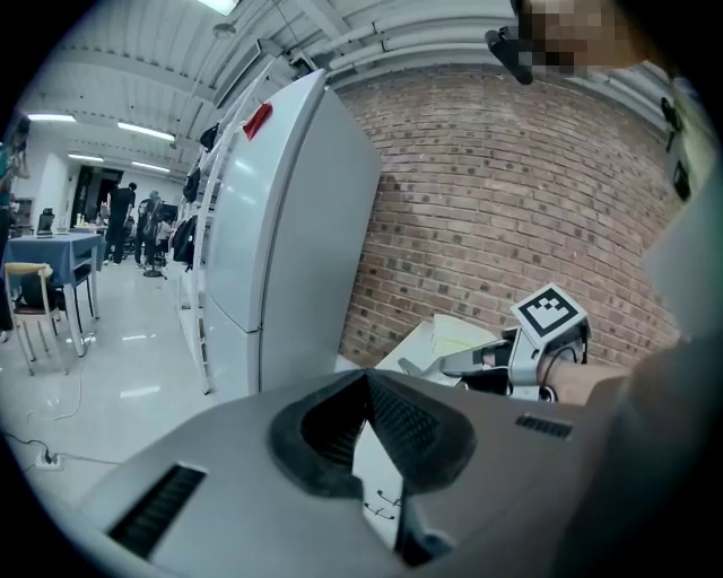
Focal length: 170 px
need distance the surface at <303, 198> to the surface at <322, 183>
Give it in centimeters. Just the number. 9.9
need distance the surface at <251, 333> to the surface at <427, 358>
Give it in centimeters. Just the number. 49.6
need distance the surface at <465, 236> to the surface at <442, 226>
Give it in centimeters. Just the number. 11.9
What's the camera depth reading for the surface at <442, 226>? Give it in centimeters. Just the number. 73.7
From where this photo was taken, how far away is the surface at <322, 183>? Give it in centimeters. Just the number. 51.0
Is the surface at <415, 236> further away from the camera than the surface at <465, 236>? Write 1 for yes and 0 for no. 1
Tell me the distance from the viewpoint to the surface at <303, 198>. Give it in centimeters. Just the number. 46.8
